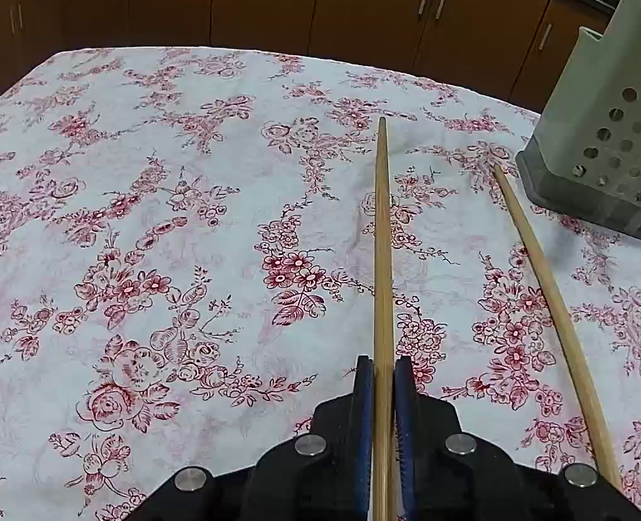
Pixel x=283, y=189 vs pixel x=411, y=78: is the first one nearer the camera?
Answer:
Yep.
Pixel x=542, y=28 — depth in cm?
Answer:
I'd estimate 99.9 centimetres.
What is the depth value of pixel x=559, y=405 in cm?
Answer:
Approximately 12.4 centimetres.
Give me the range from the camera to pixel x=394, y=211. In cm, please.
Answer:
Depth: 18.6 centimetres.
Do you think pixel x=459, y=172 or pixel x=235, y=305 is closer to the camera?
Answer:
Pixel x=235, y=305 is closer to the camera.
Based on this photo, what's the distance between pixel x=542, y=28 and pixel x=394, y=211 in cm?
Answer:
The distance is about 132.9 centimetres.
